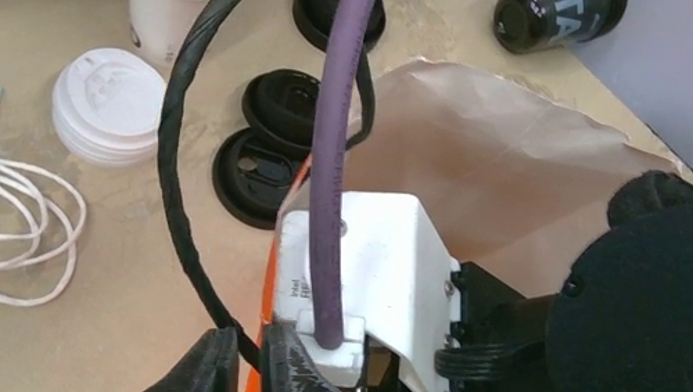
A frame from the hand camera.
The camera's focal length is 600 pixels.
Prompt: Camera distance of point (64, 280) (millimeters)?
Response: ~385 mm

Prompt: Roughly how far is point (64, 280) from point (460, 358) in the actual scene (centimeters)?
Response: ~30 cm

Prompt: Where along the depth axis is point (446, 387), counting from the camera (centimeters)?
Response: ~20 cm

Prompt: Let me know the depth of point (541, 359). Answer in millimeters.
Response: ~194 mm

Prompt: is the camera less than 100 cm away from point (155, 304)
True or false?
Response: true

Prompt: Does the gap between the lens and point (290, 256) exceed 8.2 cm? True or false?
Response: true

